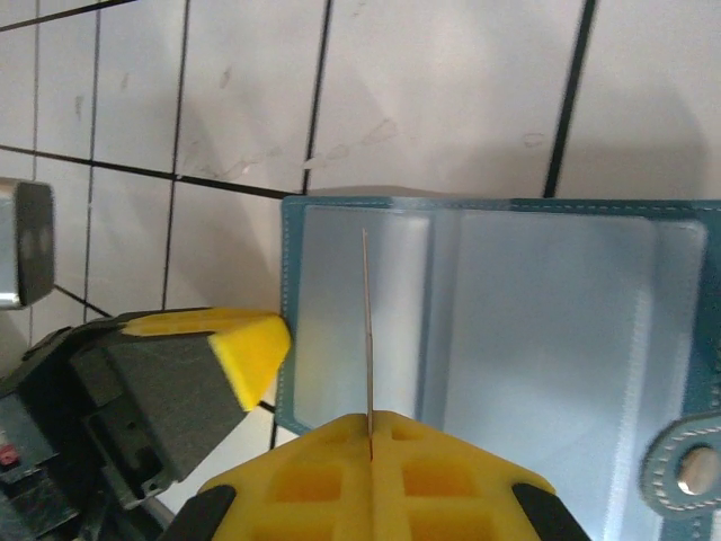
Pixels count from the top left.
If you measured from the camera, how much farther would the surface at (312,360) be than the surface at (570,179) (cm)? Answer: 6.2 centimeters
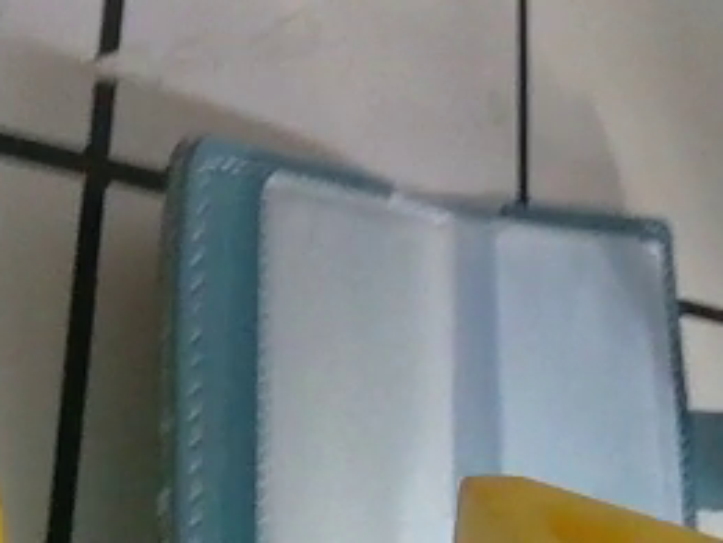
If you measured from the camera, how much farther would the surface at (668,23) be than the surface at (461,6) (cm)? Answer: 5.9 centimeters
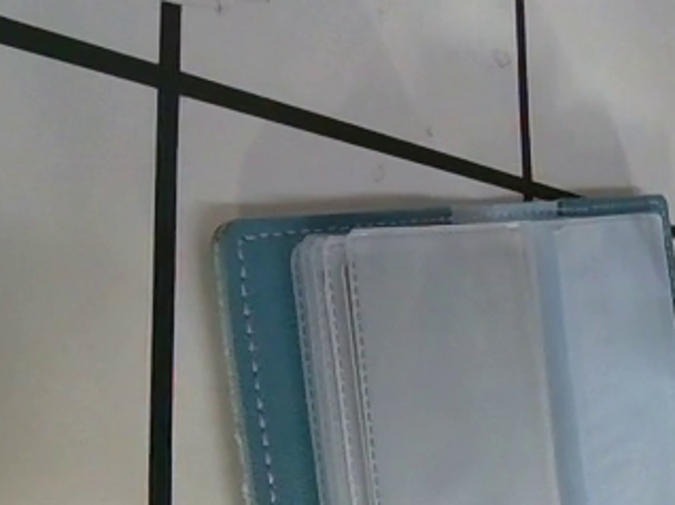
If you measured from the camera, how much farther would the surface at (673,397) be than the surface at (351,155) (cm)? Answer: 6.2 centimeters
